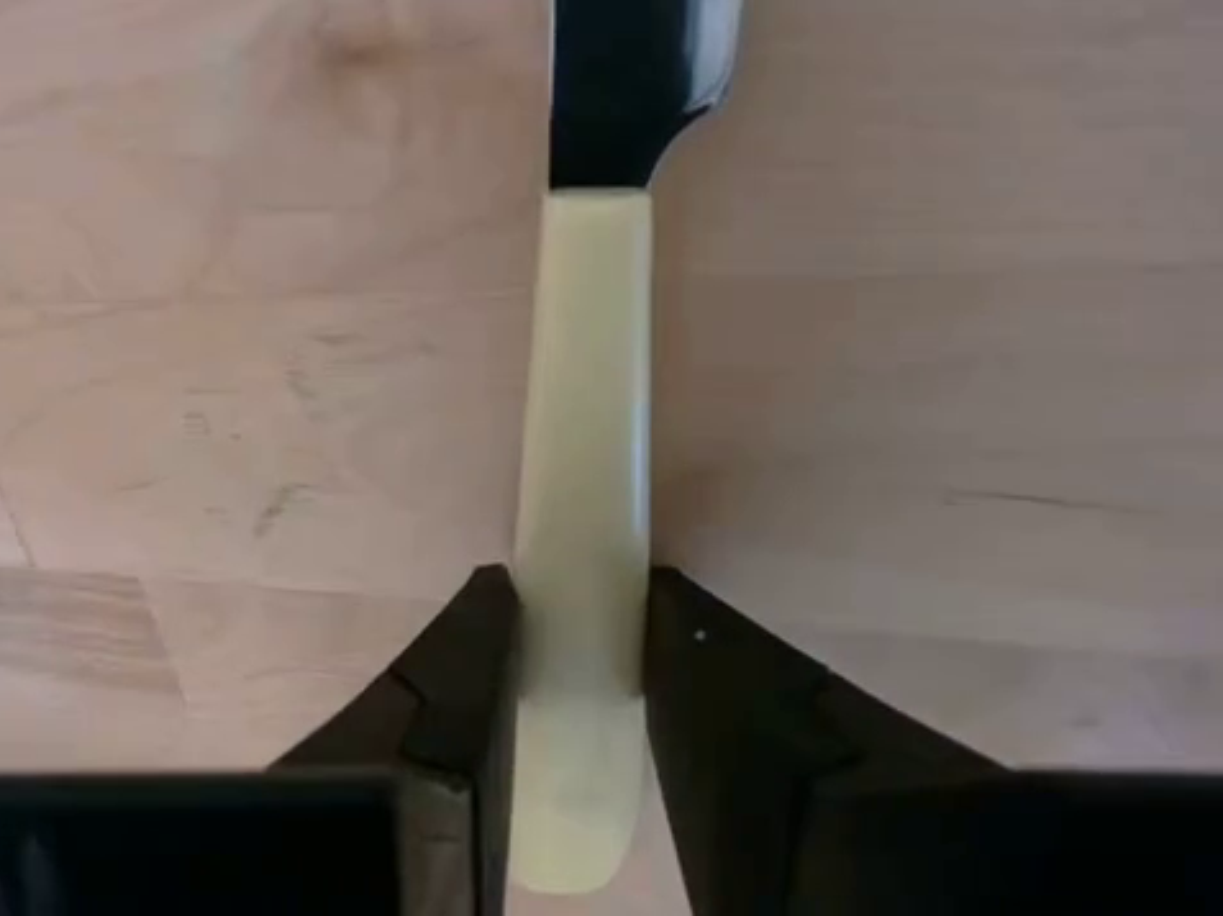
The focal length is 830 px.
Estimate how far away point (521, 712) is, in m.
0.101
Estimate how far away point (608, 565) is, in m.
0.097
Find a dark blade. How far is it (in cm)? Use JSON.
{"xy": [644, 42], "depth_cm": 7.6}
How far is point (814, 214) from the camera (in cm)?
8.1
